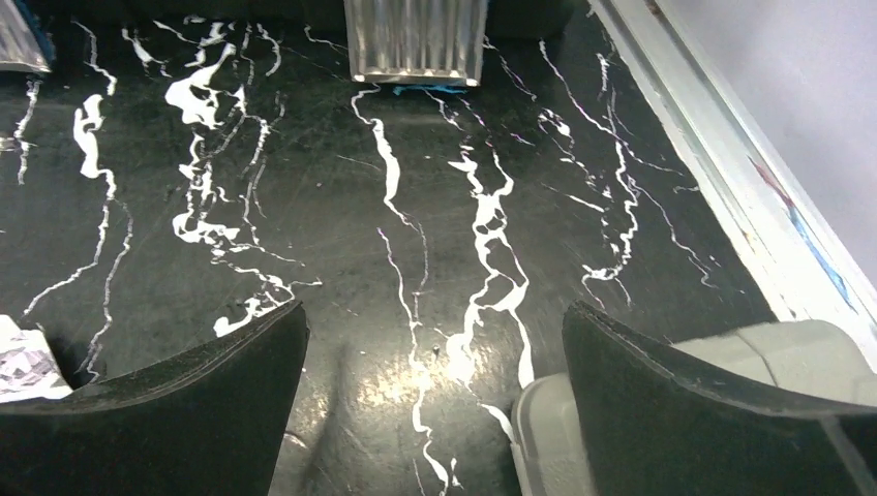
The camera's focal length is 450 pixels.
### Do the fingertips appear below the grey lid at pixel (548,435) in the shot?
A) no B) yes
A

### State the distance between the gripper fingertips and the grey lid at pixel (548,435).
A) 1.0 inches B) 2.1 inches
B

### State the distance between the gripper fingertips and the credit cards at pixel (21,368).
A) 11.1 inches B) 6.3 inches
B

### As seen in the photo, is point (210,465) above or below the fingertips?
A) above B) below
B

